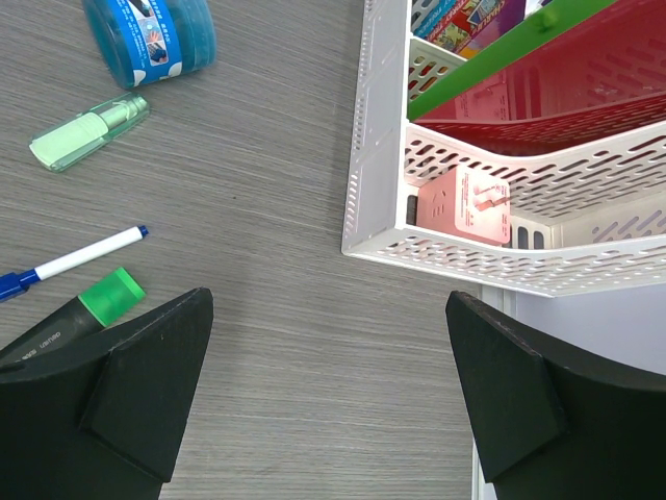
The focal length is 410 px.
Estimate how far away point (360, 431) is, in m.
0.33
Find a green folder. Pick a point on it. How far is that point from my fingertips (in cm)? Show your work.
Where the fingertips would meet: pixel (326, 299), depth ~ 14.9 cm
Green folder: pixel (560, 15), depth ~ 20.1 cm
Ahead = object depth - fingertip depth = 20.1 - 14.9 = 5.2 cm
Right of the fingertips ~ 11.5 cm
Down from the fingertips ~ -13.5 cm
Distance = sqrt(ahead**2 + right**2 + down**2) = sqrt(5.2**2 + 11.5**2 + (-13.5)**2) = 18.5 cm
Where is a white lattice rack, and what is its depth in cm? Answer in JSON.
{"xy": [588, 200], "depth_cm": 38.3}
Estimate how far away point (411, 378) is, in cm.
35.4
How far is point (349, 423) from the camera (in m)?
0.32
